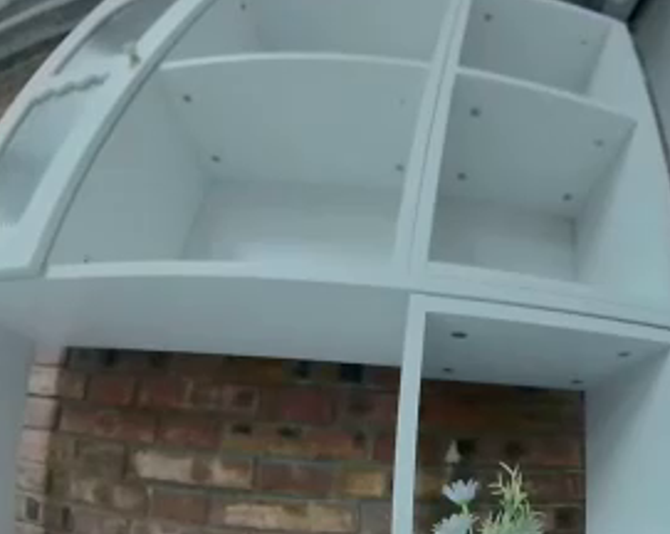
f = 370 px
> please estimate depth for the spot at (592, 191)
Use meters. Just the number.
0.532
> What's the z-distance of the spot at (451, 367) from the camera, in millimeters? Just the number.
435
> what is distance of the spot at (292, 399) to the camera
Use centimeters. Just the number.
58.5
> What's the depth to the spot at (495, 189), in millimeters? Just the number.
608
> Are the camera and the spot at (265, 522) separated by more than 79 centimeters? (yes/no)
no
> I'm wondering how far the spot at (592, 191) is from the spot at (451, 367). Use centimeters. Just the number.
38.5
